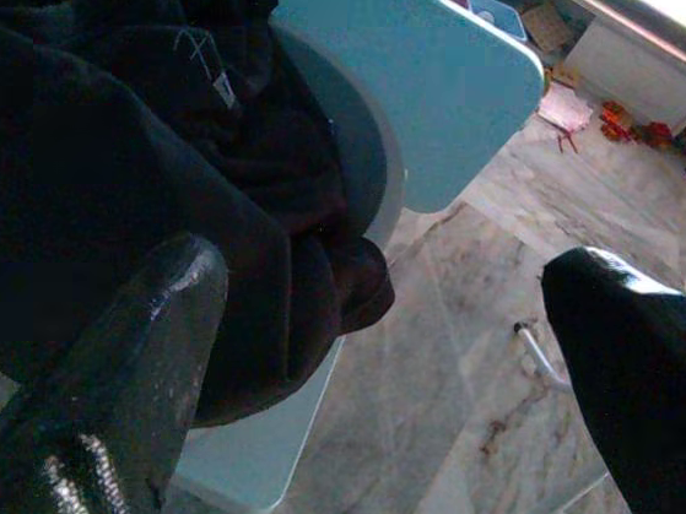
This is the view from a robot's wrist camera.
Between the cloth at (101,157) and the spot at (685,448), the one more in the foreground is the spot at (685,448).
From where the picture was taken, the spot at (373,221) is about 0.272m away.
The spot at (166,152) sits 0.170m from the camera.
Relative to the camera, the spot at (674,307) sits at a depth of 0.071m.
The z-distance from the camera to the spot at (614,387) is 0.077m.
